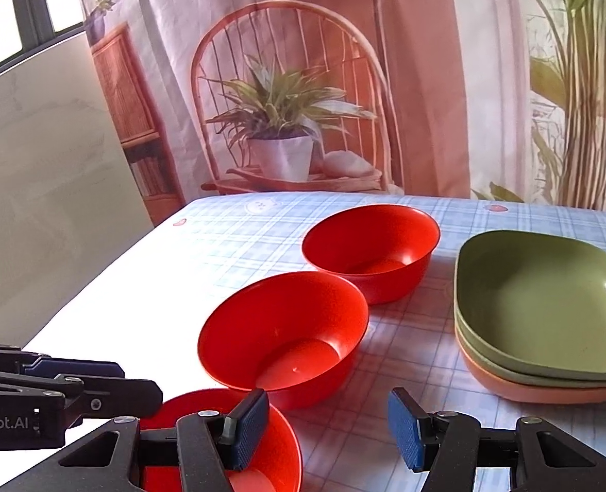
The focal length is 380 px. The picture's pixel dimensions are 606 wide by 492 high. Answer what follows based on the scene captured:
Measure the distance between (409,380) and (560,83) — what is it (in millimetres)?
440

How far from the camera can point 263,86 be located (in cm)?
63.8

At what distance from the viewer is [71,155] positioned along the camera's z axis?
3.193 ft

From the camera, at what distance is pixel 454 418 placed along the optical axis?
81mm

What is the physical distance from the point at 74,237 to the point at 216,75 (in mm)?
698

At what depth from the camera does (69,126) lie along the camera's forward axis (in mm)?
944

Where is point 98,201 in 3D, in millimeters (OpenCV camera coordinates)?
(-630, -155, 1068)

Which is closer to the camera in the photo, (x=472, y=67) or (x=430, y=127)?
(x=472, y=67)

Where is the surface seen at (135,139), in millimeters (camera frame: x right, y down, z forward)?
(-428, -284, 900)

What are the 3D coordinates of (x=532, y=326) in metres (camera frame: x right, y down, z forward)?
(0.164, 0.053, 0.237)

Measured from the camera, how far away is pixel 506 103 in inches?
17.92

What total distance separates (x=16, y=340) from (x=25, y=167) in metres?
0.51

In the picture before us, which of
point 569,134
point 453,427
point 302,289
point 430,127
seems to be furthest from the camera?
point 430,127

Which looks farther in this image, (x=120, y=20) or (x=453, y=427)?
(x=120, y=20)

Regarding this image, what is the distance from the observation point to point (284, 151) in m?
0.69

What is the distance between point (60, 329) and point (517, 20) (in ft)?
2.29

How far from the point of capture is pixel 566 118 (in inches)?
16.21

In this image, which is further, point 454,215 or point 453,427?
point 454,215

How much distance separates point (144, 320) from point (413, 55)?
1.594 ft

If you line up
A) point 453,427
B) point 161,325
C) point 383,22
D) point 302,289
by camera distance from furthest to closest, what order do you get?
point 383,22 > point 161,325 > point 302,289 > point 453,427

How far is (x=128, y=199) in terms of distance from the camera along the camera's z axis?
108.6 cm

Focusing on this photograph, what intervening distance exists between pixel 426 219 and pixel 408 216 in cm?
2.4

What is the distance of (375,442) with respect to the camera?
206 millimetres
